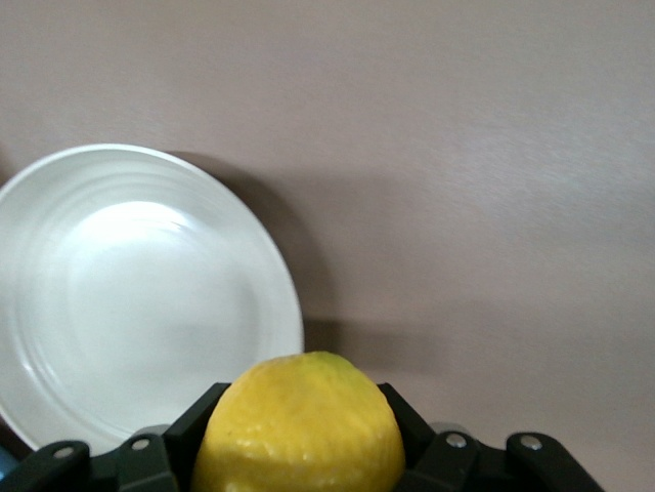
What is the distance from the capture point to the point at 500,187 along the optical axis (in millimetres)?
200

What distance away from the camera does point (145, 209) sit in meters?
0.221

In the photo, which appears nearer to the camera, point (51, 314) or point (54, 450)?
point (54, 450)

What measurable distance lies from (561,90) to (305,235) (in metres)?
0.146

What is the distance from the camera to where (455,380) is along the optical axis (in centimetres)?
22.1

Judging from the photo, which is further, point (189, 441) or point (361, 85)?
point (361, 85)

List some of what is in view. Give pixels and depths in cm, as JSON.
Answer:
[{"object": "lemon", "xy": [299, 424], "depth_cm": 10.6}]

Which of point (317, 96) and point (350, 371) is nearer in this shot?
point (350, 371)

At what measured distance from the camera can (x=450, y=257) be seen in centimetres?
21.0

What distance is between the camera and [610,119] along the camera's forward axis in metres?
0.188

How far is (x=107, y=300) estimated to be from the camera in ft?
0.775

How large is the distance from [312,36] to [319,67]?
0.051 feet

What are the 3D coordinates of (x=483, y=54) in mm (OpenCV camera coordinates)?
(75, -94, 191)

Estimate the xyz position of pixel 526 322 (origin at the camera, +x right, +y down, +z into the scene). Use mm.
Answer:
(105, 40, 210)

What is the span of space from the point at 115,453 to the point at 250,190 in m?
0.143

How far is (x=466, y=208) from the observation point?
0.672 feet

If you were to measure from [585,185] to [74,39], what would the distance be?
0.929ft

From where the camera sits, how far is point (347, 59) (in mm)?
200
